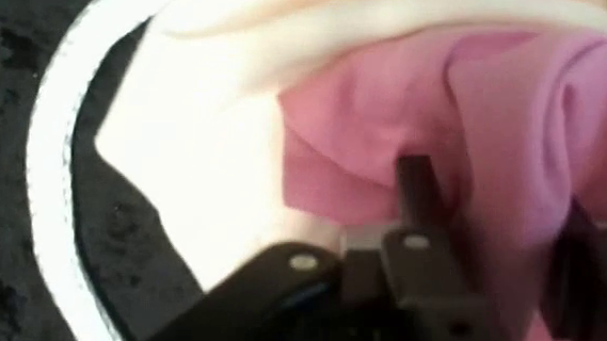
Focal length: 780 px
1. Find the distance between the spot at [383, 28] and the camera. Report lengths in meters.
About 0.170 meters from the camera.
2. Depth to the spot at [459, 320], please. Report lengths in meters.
Maybe 0.100 meters.
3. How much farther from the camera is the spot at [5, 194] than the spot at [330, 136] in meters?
That's about 0.108 meters.
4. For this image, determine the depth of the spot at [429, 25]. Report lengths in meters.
Approximately 0.168 meters.
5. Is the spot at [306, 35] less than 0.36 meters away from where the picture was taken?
yes
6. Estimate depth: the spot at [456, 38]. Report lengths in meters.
It's about 0.160 meters away.
